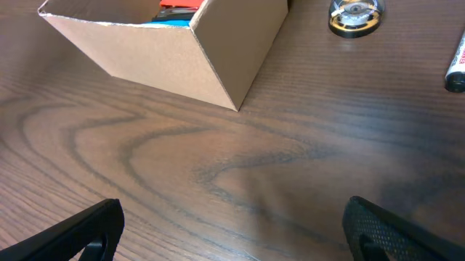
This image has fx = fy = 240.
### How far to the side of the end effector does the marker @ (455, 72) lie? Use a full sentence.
The TCP must translate sideways to align with the marker @ (455, 72), by 158 mm to the right.

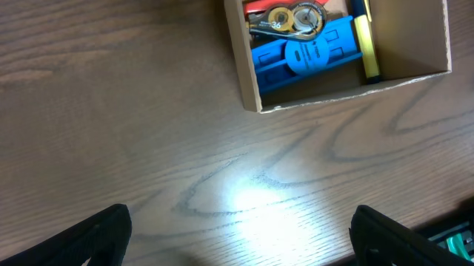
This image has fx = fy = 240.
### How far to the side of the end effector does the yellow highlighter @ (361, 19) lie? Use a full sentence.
The TCP must translate sideways to align with the yellow highlighter @ (361, 19), by 149 mm to the right.

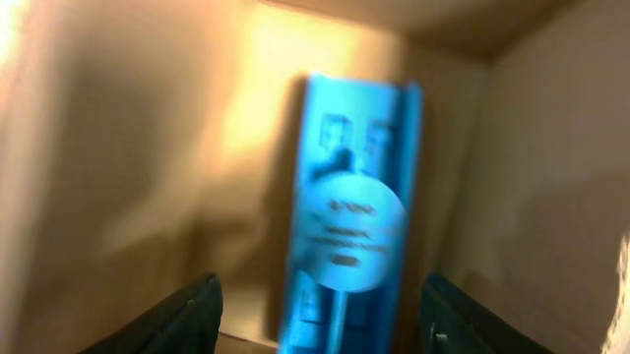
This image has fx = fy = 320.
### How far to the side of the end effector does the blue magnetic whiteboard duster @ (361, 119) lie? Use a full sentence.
The TCP must translate sideways to align with the blue magnetic whiteboard duster @ (361, 119), by 22 mm to the right.

